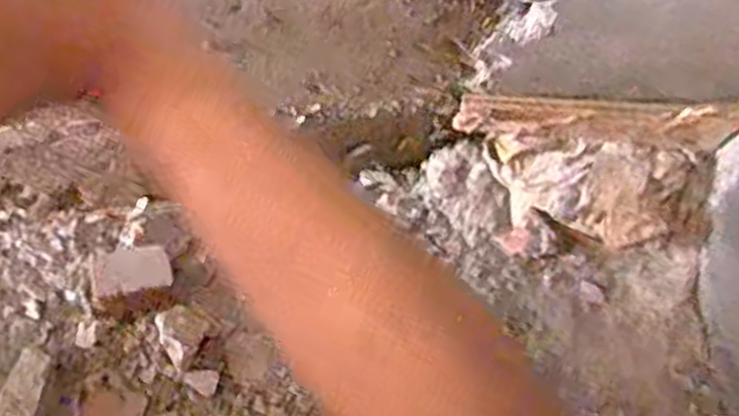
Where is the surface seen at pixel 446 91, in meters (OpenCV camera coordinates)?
(0.057, -0.086, 0.588)

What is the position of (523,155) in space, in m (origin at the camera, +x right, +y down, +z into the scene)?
(0.126, -0.042, 0.651)

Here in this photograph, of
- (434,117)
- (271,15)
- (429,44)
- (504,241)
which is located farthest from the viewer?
(504,241)

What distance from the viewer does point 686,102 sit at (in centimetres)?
58.5

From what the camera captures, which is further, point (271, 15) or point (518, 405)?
point (518, 405)

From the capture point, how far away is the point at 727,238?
64.0cm

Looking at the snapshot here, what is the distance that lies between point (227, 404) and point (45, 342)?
162 millimetres

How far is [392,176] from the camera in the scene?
72.5 centimetres

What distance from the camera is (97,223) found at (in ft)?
2.27

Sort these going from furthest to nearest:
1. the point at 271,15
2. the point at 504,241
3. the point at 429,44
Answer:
the point at 504,241
the point at 429,44
the point at 271,15

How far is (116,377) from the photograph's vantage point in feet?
2.12

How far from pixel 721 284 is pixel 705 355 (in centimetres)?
5.9

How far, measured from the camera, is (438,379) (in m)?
0.68

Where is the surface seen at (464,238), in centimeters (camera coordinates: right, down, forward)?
(8.4, 2.7, 70.0)

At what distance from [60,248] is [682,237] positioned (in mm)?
536

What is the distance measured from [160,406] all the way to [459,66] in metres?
0.36

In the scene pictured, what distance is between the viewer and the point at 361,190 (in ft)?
2.36

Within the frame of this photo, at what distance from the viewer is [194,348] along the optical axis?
2.148 feet

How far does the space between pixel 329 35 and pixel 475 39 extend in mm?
99

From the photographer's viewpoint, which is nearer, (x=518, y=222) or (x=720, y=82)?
(x=720, y=82)

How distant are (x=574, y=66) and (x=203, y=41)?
0.830 feet

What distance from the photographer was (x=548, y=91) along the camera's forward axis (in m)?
0.58

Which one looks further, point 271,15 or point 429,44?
point 429,44
